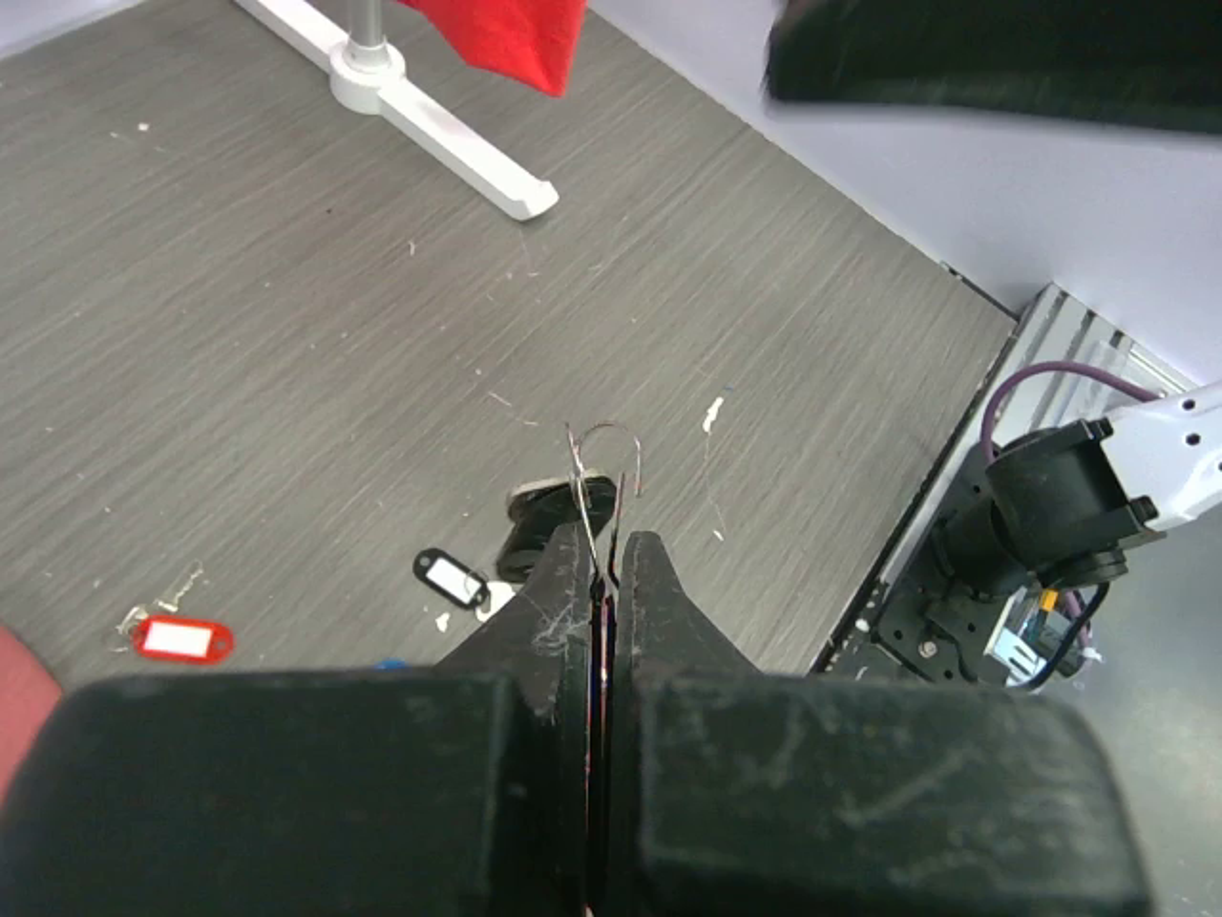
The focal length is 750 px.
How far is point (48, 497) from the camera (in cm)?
41.0
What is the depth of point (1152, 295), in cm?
63.5
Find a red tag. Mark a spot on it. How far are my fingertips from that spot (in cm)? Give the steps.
Where the fingertips would meet: pixel (600, 547), depth ~ 14.9 cm
Red tag: pixel (172, 639), depth ~ 39.0 cm
Forward = object depth - fingertip depth = 39.0 - 14.9 = 24.1 cm
Right of the fingertips ~ -22.9 cm
Down from the fingertips ~ 7.6 cm
Distance = sqrt(forward**2 + right**2 + down**2) = sqrt(24.1**2 + (-22.9)**2 + 7.6**2) = 34.1 cm
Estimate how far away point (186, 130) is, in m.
0.536
